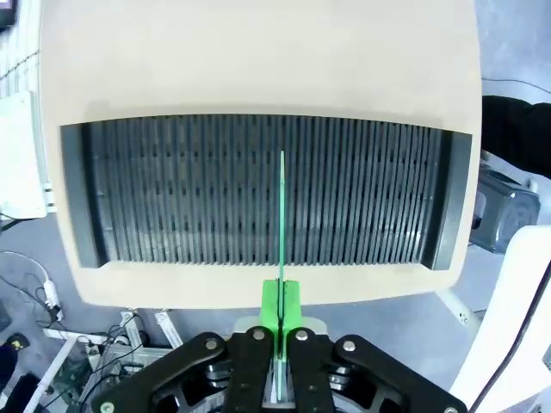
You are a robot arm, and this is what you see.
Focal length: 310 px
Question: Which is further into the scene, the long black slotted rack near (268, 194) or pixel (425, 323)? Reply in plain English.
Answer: Pixel (425, 323) sits farther back.

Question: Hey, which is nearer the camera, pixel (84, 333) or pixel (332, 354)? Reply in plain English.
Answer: Going with pixel (332, 354).

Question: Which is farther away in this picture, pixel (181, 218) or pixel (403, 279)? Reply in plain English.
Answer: It would be pixel (403, 279).

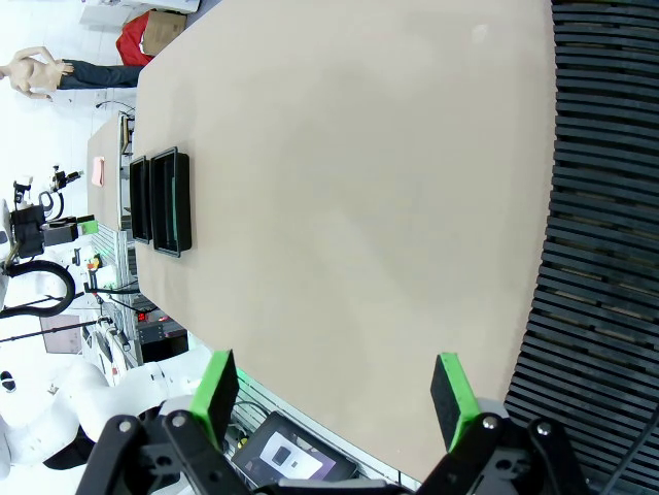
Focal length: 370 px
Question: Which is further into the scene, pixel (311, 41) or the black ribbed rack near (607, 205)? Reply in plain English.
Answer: Pixel (311, 41) sits farther back.

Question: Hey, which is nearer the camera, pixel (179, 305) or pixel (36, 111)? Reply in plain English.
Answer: Going with pixel (179, 305).

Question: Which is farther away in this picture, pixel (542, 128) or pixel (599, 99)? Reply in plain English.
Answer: It would be pixel (542, 128).

